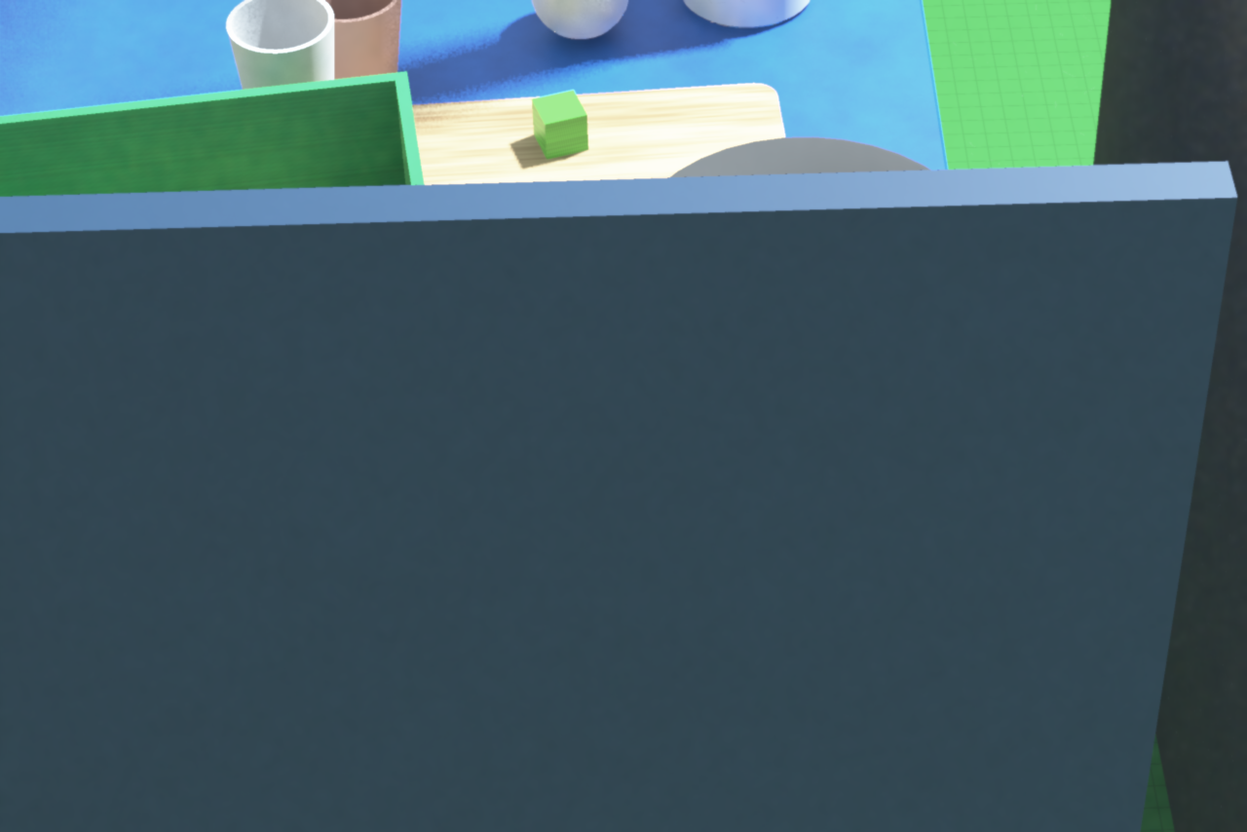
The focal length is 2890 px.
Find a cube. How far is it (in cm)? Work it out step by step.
Pixel: (560, 124)
Edges: (553, 94), (567, 154)
Apparent size = √((567 − 553)² + (154 − 94)²) = 62 px
Real size ≈ 4.0 cm
Distance from the camera = focal length × real size / apparent size = 2890 × 4.0 / 62 = 186.5 cm
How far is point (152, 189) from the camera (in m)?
1.734
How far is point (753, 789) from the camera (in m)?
1.208
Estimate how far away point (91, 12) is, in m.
1.974
